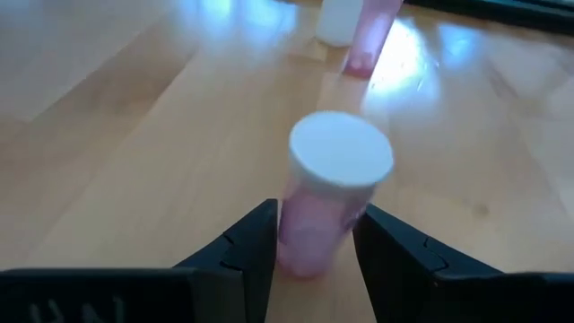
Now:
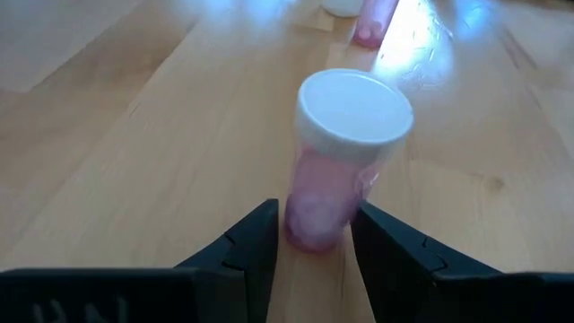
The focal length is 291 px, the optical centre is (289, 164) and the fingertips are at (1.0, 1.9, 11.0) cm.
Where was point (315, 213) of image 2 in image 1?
[306, 241]
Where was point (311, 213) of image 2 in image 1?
[303, 241]
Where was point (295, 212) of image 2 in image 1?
[288, 239]
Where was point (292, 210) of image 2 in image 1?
[285, 236]
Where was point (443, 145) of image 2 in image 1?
[430, 172]
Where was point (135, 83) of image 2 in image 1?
[139, 110]
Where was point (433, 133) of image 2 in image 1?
[420, 160]
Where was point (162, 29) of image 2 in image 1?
[164, 58]
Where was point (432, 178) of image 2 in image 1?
[420, 203]
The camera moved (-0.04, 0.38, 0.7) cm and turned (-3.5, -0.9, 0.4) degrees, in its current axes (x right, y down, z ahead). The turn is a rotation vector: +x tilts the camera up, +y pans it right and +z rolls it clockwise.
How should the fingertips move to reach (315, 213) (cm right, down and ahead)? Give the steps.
Match in image 1: (306, 241)
Lens distortion: small
Without the rotation = (306, 241) rotated by (3.5, 0.9, -0.4) degrees = (311, 222)
Disparity in y = 222 - 213 = 9 px, too small to triangulate
Depth by eye ~ 9.0 cm
Right of the camera = (x - centre x) * depth / focal length = (315 - 289) * 9.0 / 291 = 0.8 cm
Down from the camera = (y - centre y) * depth / focal length = (213 - 164) * 9.0 / 291 = 1.5 cm
Offset = (right, down, depth) - fingertips = (0.8, 1.5, 9.0) - (1.0, 1.9, 11.0) = (-0.2, -0.4, -2.0) cm
Between the fingers? maybe
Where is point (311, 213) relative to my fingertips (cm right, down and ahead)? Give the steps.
Match in image 1: (303, 241)
Lens distortion: small
Without the rotation = (303, 241) rotated by (3.5, 0.9, -0.4) degrees = (308, 222)
Disparity in y = 222 - 213 = 9 px, too small to triangulate
Depth by eye ~ 9.0 cm
Right of the camera = (x - centre x) * depth / focal length = (311 - 289) * 9.0 / 291 = 0.7 cm
Down from the camera = (y - centre y) * depth / focal length = (213 - 164) * 9.0 / 291 = 1.5 cm
Offset = (right, down, depth) - fingertips = (0.7, 1.5, 9.0) - (1.0, 1.9, 11.0) = (-0.3, -0.4, -2.0) cm
Between the fingers? maybe
